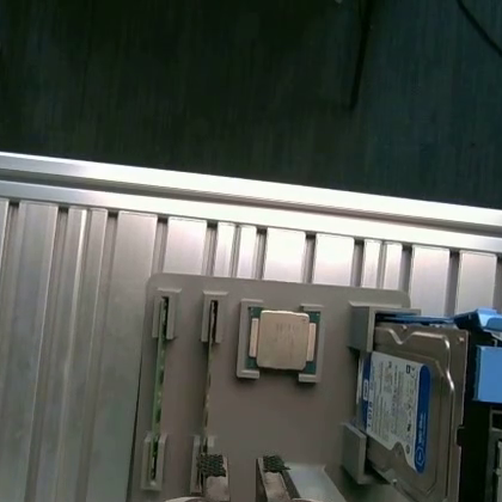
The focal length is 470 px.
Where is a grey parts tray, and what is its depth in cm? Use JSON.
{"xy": [228, 405], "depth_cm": 36.4}
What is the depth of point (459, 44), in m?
1.29
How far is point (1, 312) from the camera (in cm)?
36.8
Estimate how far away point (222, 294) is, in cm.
34.8
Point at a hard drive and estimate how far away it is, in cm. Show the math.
Position in the image: (415, 371)
Opposite edges: (404, 494), (416, 325)
Apparent size = √((416 − 404)² + (494 − 325)²) = 169 px
Physical size ≈ 9.9 cm
Distance from the camera = focal length × physical size / apparent size = 470 × 9.9 / 169 = 27.5 cm
